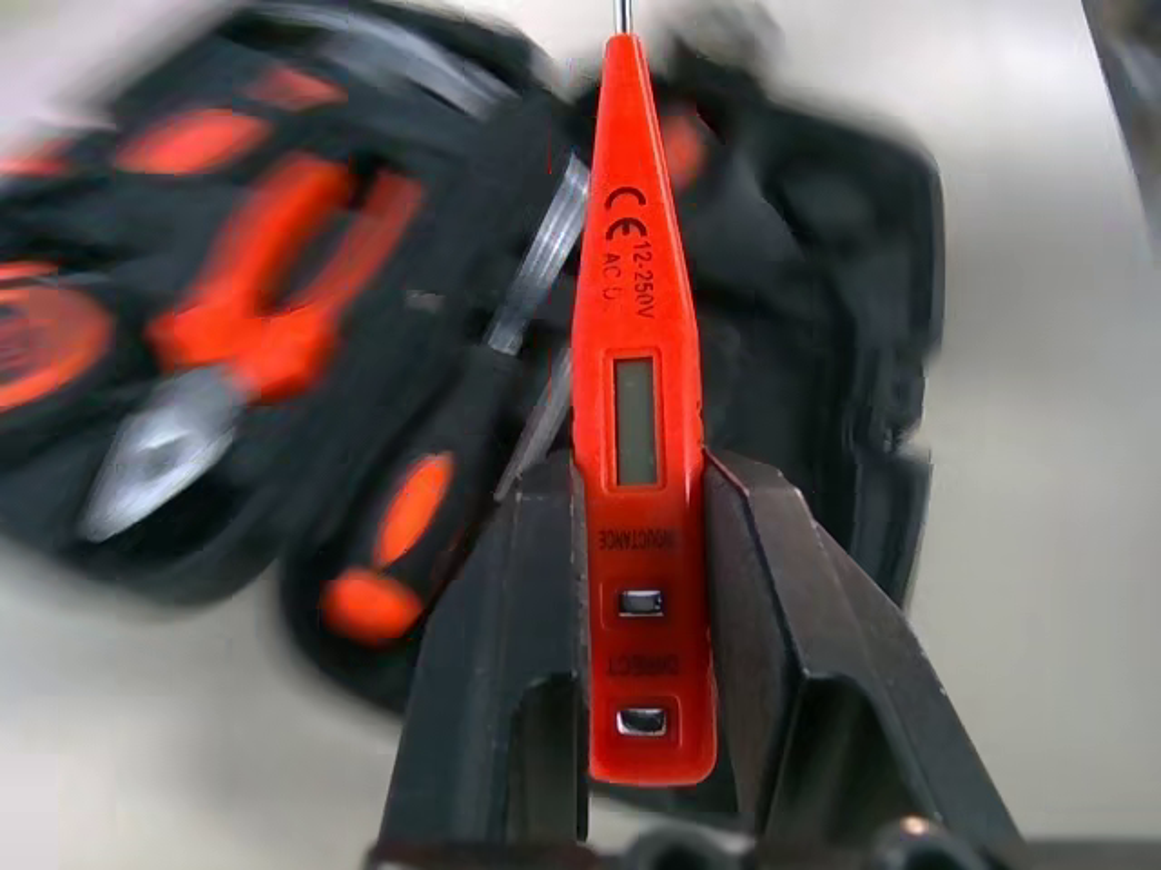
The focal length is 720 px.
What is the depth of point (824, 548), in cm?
7.2
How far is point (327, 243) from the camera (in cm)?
21.6
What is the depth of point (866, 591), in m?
0.067
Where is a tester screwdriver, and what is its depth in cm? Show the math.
Location: (635, 397)
Edge pixels: (573, 396), (700, 390)
Span in pixels = √((700 − 573)² + (396 − 390)²) = 127 px
Real span ≈ 1.7 cm
Distance from the camera = focal length × real span ÷ span in pixels = 720 × 1.7 ÷ 127 = 9.6 cm
